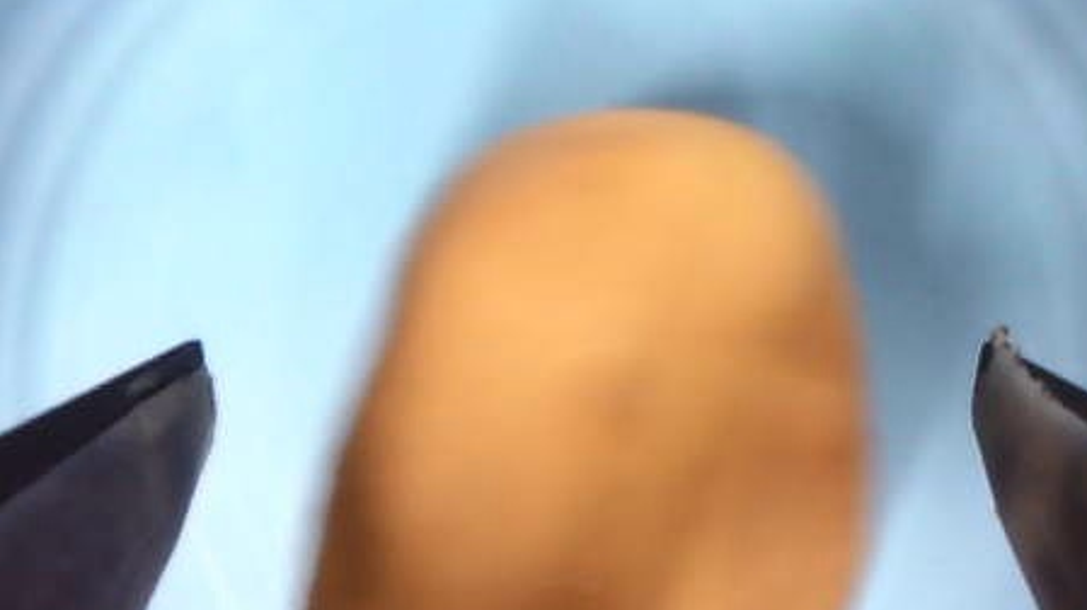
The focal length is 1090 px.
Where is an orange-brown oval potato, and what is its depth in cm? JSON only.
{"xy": [608, 449], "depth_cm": 10.6}
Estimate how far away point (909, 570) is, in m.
0.155
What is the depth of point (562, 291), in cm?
11.1
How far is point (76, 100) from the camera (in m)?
0.166
